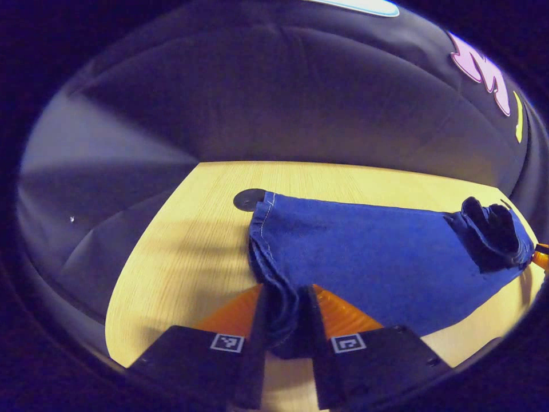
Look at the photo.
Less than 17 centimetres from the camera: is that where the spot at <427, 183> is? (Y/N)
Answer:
N
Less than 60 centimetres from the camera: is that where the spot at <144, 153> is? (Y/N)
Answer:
Y
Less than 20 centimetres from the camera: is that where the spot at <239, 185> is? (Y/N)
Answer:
N
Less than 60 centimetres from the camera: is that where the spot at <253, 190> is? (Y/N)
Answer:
Y
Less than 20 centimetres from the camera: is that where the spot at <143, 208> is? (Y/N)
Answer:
N
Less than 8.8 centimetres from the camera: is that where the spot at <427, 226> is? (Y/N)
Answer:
N
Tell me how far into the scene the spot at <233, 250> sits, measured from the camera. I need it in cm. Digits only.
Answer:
18.0
